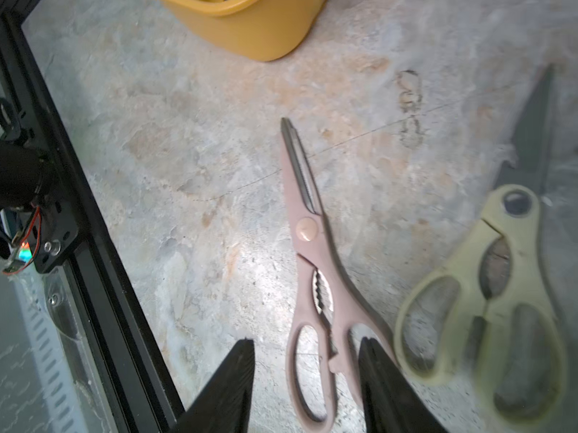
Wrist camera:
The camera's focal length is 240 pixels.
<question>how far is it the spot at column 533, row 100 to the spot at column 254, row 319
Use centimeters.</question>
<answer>I get 22.7 centimeters.</answer>
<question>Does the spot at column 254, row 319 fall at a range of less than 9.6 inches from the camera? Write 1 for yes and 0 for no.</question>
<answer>1</answer>
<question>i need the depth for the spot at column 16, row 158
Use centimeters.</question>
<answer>Estimated at 25.2 centimeters.</answer>
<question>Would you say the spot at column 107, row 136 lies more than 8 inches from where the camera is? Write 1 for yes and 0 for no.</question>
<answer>1</answer>
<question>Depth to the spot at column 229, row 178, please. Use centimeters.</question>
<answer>20.8 centimeters from the camera.</answer>
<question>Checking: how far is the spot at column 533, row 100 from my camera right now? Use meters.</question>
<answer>0.140 meters from the camera.</answer>
